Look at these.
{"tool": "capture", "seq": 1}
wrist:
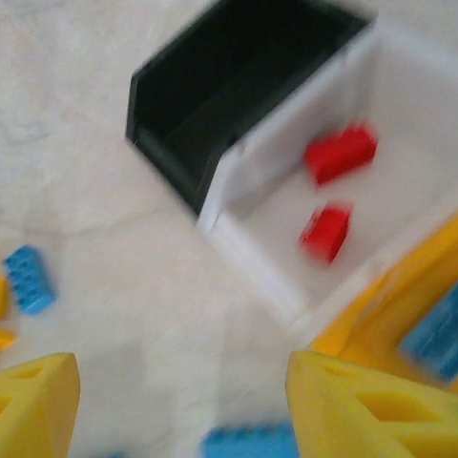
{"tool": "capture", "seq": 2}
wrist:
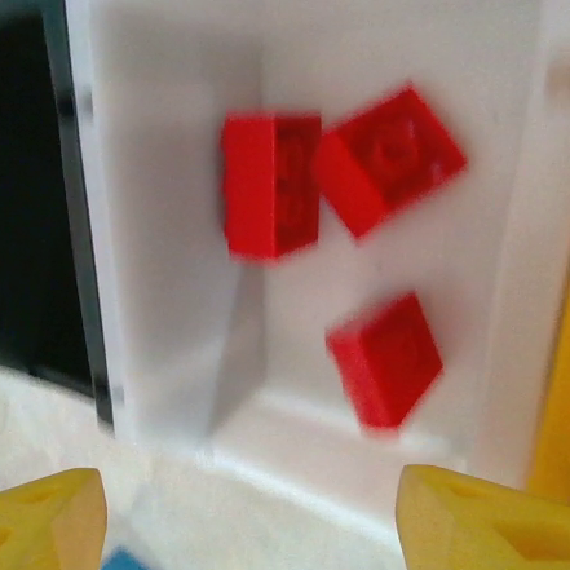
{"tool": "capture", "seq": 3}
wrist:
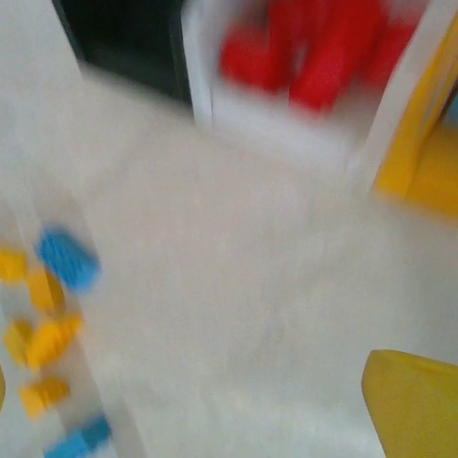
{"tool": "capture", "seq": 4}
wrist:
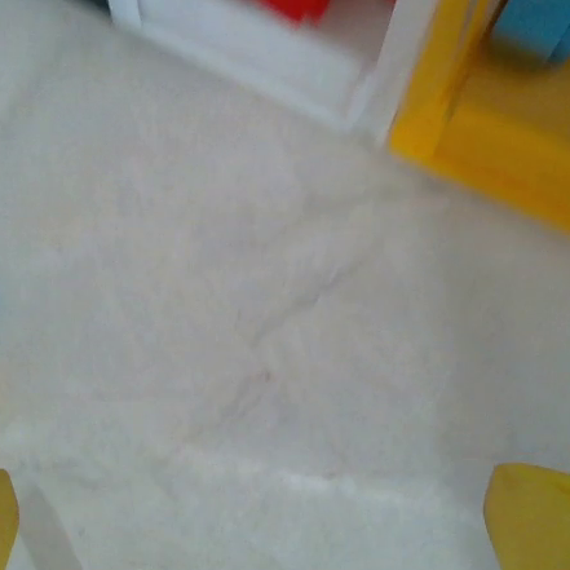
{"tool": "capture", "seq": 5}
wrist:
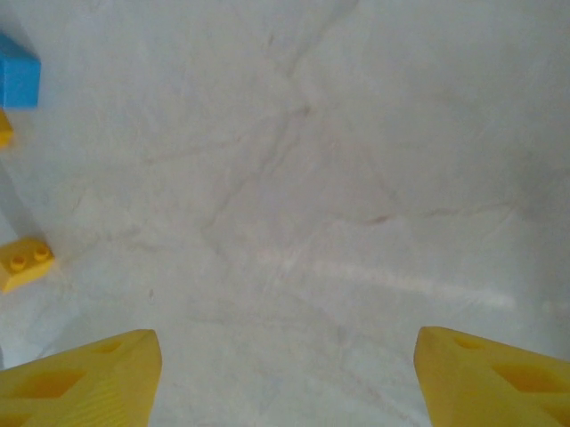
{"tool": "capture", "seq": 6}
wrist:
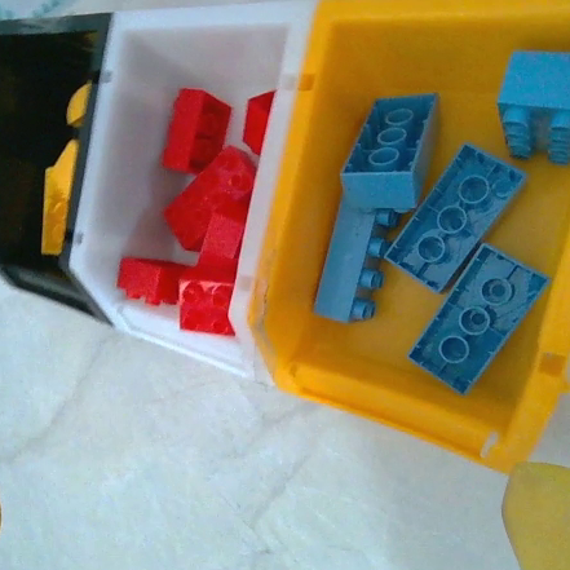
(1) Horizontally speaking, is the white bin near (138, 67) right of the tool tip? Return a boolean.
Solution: False
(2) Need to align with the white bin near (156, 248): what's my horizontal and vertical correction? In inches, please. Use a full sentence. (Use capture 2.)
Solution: Lining up the fingers on the white bin near (156, 248) means moving them 1.2 inches to the left and 0.5 inches up.
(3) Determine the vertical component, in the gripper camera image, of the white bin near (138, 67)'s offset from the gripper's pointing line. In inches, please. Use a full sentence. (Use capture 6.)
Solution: Aligning the fingers with the white bin near (138, 67), as seen in the wrist camera, takes a vertical move of 2.6 inches up.
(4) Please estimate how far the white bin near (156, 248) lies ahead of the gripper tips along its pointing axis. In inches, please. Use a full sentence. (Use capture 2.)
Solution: The axial distance from the jaws to the white bin near (156, 248) is 3.6 inches.
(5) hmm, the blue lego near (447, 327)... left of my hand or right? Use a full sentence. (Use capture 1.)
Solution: The blue lego near (447, 327) lies to the gripper's right.
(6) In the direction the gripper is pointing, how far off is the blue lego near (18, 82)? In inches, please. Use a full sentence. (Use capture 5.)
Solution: The along-axis distance from the fingertips to the blue lego near (18, 82) works out to 5.8 inches.
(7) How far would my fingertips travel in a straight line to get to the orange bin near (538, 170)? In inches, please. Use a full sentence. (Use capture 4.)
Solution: The orange bin near (538, 170) lies roughly 5.1 inches from the fingertips.
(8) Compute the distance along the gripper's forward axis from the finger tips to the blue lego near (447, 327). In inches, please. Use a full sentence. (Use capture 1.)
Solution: Looking down the gripper's axis, the fingertips are behind the blue lego near (447, 327) by 4.1 inches.
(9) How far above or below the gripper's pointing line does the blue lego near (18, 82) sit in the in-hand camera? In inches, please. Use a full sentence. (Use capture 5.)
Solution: The up/down offset of the blue lego near (18, 82) from the tool axis, in the tool frame, is 2.1 inches up.
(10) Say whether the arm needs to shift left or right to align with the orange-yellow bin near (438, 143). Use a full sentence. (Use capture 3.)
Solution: To bring the tool in line with the orange-yellow bin near (438, 143), nudge it right.
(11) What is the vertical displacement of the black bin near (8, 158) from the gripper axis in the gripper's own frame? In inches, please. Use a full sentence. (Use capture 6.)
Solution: Relative to where the jaws point in the wrist view, the black bin near (8, 158) is 0.2 inches up.
